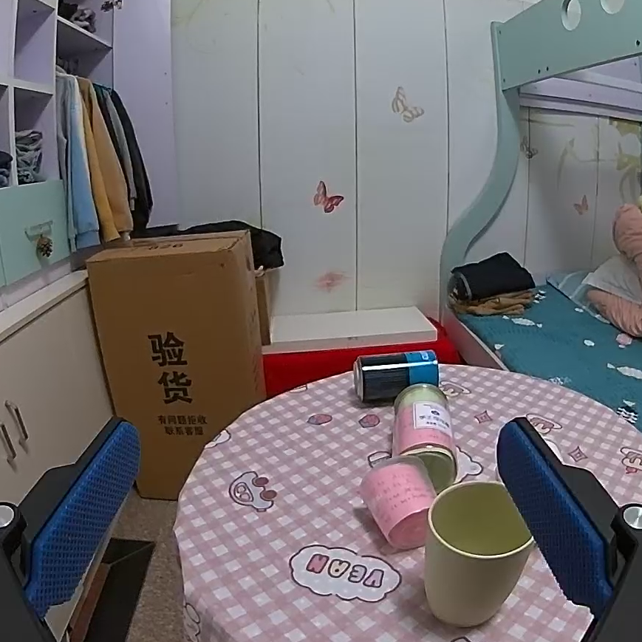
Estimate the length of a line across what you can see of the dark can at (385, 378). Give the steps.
Real size ≈ 11.5 cm
Edges: (355, 381), (438, 373)
Size in pixels = √((438 − 355)² + (381 − 373)²) = 83 px
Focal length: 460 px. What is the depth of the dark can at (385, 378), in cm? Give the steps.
Distance = focal length × real size ÷ size in pixels = 460 × 11.5 ÷ 83 = 63.7 cm
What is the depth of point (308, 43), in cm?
166.0
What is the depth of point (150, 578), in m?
1.028
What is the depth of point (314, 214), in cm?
186.1
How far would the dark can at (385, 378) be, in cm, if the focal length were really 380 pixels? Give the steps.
Distance = focal length × real size ÷ size in pixels = 380 × 11.5 ÷ 83 = 52.7 cm
